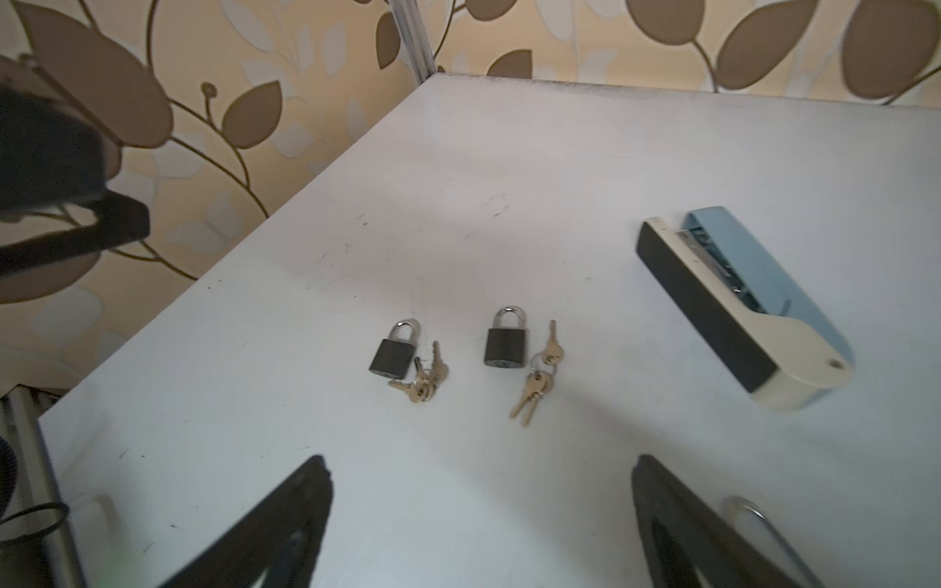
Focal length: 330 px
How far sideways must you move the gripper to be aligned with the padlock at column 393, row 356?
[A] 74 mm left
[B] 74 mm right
[A]
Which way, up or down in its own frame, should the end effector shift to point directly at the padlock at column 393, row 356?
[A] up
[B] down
[B]
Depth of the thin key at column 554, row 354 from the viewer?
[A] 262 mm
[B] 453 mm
[A]
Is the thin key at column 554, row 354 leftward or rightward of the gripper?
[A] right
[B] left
[A]
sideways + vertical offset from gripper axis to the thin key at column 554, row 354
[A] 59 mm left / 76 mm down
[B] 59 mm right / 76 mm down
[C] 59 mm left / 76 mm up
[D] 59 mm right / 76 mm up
[B]
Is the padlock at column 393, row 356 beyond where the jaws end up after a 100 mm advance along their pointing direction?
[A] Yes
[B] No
[A]
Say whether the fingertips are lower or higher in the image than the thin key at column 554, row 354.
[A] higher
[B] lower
[B]
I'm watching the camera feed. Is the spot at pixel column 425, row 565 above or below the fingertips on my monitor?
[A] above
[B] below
[B]
